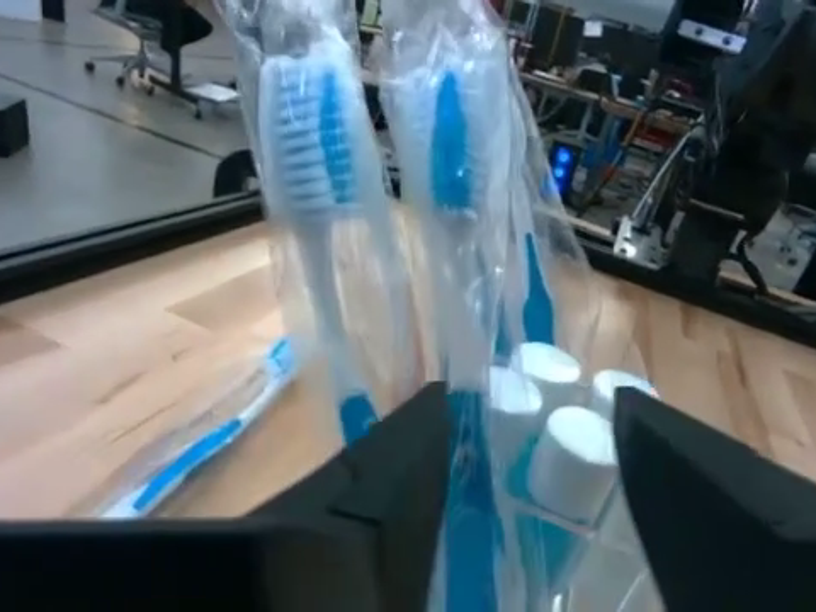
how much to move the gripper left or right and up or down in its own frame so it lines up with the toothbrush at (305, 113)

You'd move 4.4 cm left and 5.5 cm up.

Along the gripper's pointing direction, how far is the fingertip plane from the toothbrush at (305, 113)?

Looks like 1.4 cm.

